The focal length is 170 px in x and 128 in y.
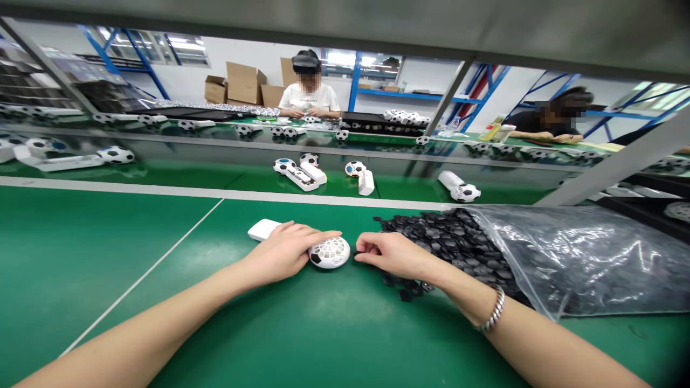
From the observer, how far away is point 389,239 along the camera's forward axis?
229mm

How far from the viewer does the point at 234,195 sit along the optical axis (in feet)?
1.31

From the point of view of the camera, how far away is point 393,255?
0.695ft

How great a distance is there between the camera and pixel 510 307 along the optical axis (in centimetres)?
18.0

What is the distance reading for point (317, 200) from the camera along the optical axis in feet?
1.30

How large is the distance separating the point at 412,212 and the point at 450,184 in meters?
0.21

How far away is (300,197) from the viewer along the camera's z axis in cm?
40.4

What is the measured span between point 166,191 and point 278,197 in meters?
0.27

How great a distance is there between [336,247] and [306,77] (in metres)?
1.35

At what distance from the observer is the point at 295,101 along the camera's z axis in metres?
1.27

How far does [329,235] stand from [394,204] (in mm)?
213

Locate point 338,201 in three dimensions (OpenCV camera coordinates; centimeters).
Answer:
(-0.4, 2.3, 39.8)

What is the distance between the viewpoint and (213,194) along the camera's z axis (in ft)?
1.31

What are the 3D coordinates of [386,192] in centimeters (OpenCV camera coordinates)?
(37.6, -1.9, 137.1)

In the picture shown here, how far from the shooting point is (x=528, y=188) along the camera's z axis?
23.42 inches

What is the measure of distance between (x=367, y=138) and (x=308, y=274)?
1137 millimetres

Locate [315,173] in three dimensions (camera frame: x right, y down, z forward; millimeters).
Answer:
(-68, -76, 473)
